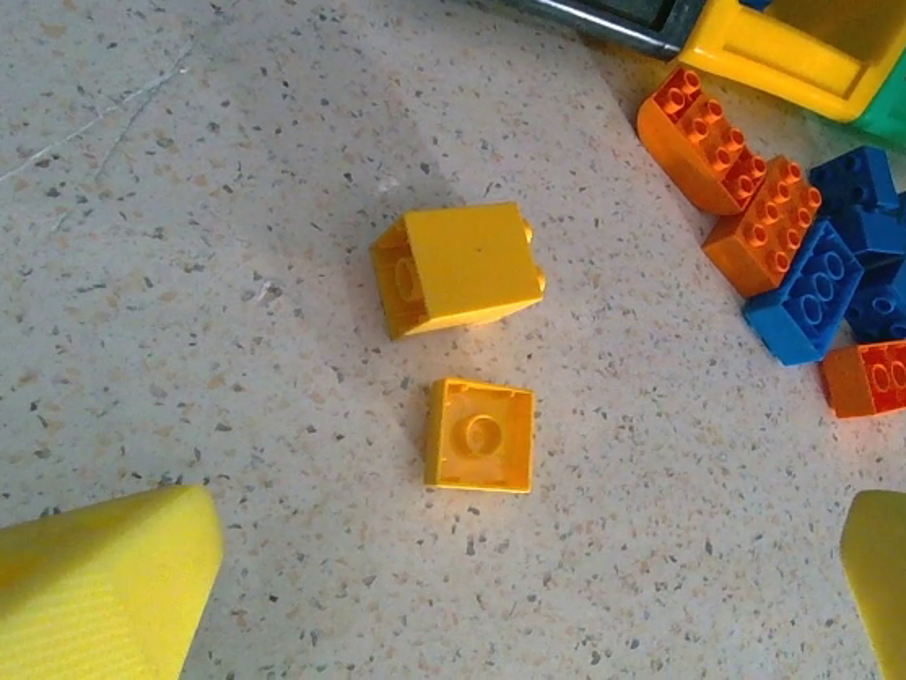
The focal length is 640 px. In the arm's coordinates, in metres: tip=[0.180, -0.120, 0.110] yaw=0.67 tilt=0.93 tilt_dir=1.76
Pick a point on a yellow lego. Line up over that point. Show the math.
Yellow lego: at (453, 265)
Where the gripper would land: (336, 508)
Gap right in the picture ≈ 0.019 m
Gap up in the picture ≈ 0.066 m
Picture right, in the arm's axes = (cos(yaw), sin(yaw)) = (cos(0.67), sin(0.67)) = (0.784, 0.621)
Picture up, in the arm's axes = (-sin(yaw), cos(yaw)) = (-0.621, 0.784)
Move = gap right · picture right + gap up · picture up = 0.019 · (0.784, 0.621) + 0.066 · (-0.621, 0.784) = (-0.026, 0.064) m
Target = tip + move = (0.180, -0.120) + (-0.026, 0.064) = (0.154, -0.056) m
Distance to move = √((-0.026)² + 0.064²) = 0.069 m
Lined up already (within 0.02 m)? 0.069 ≥ 0.02, so no
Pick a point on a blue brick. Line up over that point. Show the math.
Blue brick: at (797, 318)
Where the gripper would land: (336, 508)
Gap right in the picture ≈ 0.184 m
Gap up in the picture ≈ 0.078 m
Picture right, in the arm's axes = (cos(yaw), sin(yaw)) = (cos(0.67), sin(0.67)) = (0.784, 0.621)
Picture up, in the arm's axes = (-sin(yaw), cos(yaw)) = (-0.621, 0.784)
Move = gap right · picture right + gap up · picture up = 0.184 · (0.784, 0.621) + 0.078 · (-0.621, 0.784) = (0.096, 0.175) m
Target = tip + move = (0.180, -0.120) + (0.096, 0.175) = (0.276, 0.055) m
Distance to move = √(0.096² + 0.175²) = 0.200 m
Lined up already (within 0.02 m)? 0.200 ≥ 0.02, so no
